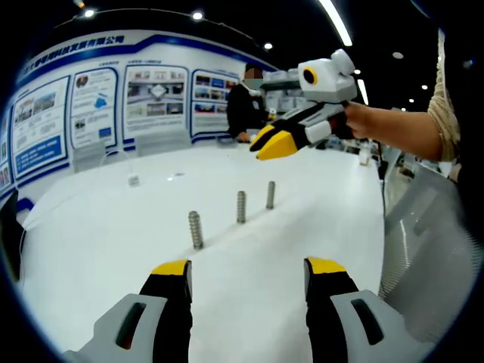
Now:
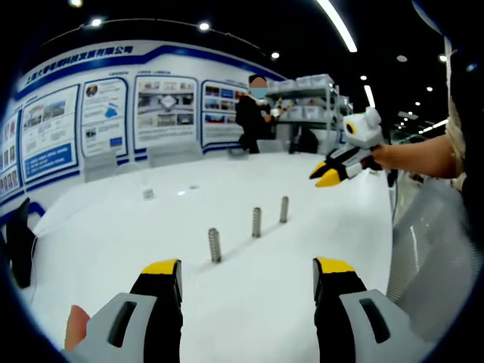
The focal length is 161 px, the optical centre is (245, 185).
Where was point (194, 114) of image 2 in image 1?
[184, 103]
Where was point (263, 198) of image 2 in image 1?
[250, 184]
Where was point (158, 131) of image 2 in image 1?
[147, 120]
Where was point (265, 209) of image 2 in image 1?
[250, 194]
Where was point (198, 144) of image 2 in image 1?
[187, 134]
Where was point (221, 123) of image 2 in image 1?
[211, 113]
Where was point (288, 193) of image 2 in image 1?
[275, 178]
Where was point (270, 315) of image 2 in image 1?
[254, 306]
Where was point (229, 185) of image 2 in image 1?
[216, 172]
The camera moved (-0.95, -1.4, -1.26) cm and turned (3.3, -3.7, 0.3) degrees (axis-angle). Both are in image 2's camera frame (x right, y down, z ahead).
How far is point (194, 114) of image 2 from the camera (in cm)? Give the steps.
Same point in image 1: (184, 103)
Lens distortion: too large to triangulate
Depth ~ 213.6 cm
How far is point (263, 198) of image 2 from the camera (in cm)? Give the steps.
Same point in image 1: (250, 184)
Lens distortion: small
Without the rotation = (250, 184) rotated by (-3.3, 3.7, -0.3) degrees = (260, 193)
Disparity in y = 193 - 198 = -5 px, too small to triangulate
Depth ~ 47.0 cm
